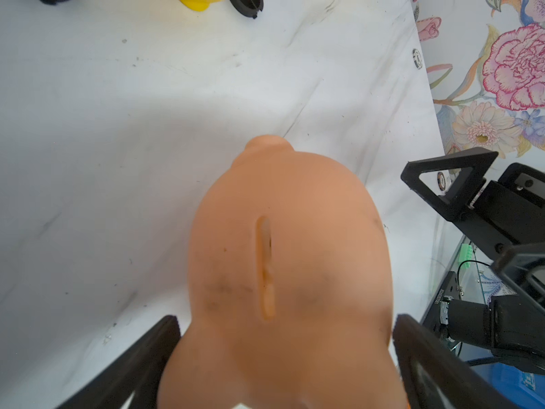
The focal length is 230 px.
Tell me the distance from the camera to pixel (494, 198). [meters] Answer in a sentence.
The depth is 0.179 m.
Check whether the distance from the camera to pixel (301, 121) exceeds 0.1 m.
Yes.
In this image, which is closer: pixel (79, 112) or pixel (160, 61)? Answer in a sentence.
Pixel (79, 112) is closer.
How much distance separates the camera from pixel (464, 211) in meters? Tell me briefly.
Roughly 0.196 m.
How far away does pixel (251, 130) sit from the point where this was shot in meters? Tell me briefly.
Roughly 0.193 m from the viewpoint.
